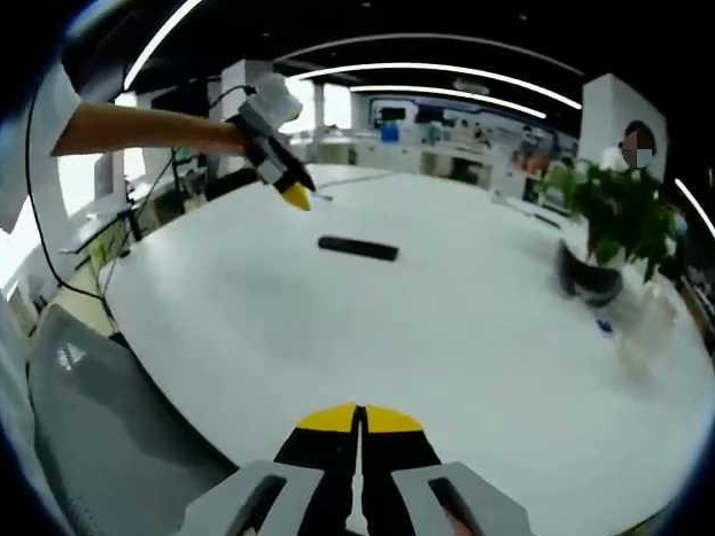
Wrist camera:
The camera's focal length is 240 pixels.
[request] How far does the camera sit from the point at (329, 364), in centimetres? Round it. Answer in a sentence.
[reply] I'd estimate 25 cm.
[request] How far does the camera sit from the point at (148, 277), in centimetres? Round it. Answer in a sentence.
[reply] I'd estimate 38 cm.
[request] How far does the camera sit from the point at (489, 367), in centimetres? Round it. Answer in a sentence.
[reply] I'd estimate 23 cm.
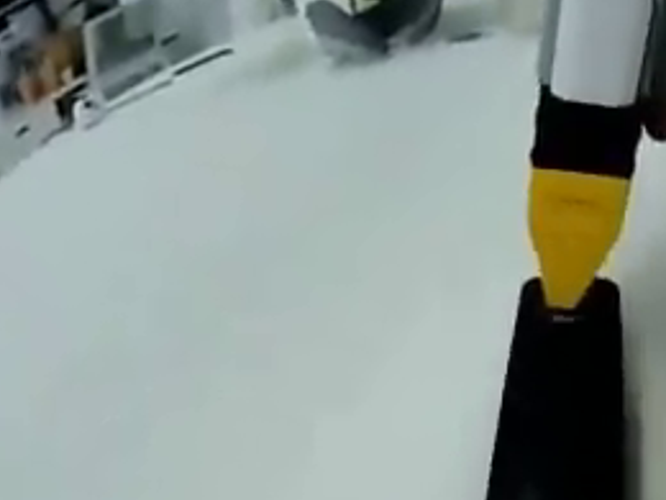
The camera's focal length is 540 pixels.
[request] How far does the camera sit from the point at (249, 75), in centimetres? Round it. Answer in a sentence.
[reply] I'd estimate 73 cm.
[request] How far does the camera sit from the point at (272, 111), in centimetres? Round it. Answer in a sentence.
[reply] I'd estimate 53 cm.
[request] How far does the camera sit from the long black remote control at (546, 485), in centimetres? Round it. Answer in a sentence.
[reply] I'd estimate 12 cm.
